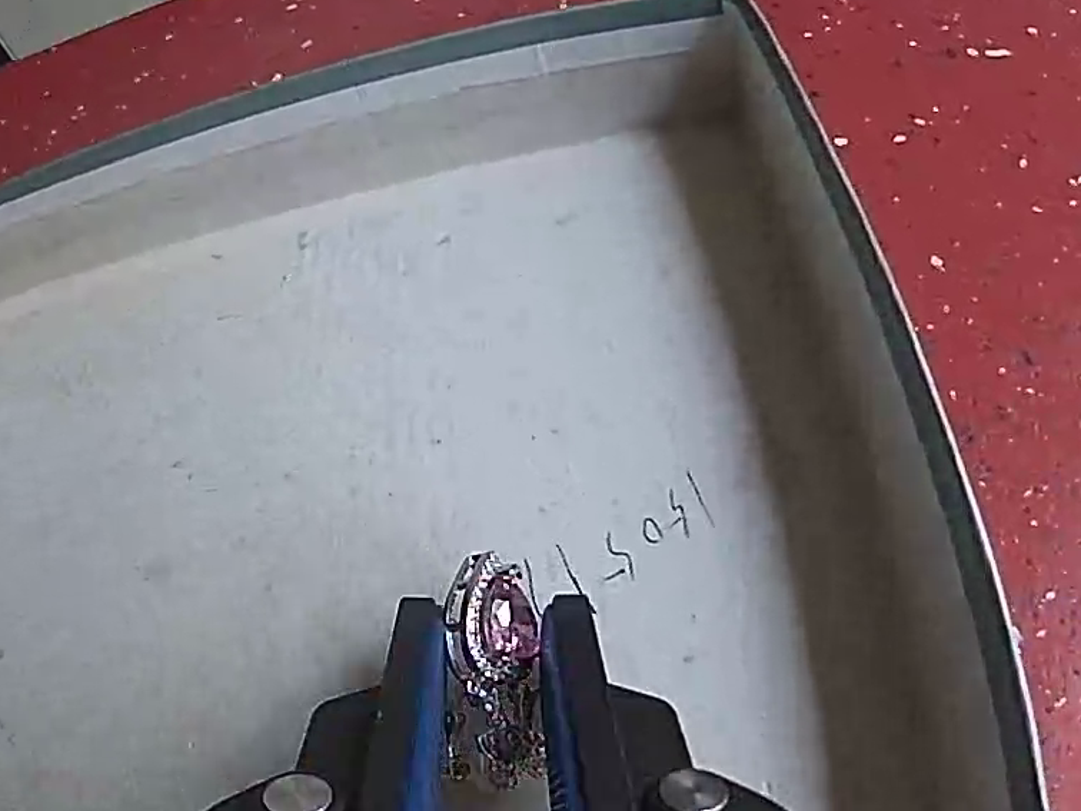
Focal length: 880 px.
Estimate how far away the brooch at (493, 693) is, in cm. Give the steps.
Actual span ≈ 3.5 cm
Endpoints: (489, 552), (497, 787)
Apparent span = sqrt((497 - 489)^2 + (787 - 552)^2) = 235 px
Depth = focal length * actual span / apparent span = 880 * 3.5 / 235 = 13.1 cm
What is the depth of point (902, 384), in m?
0.108
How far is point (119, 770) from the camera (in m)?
0.140
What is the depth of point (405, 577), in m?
0.148
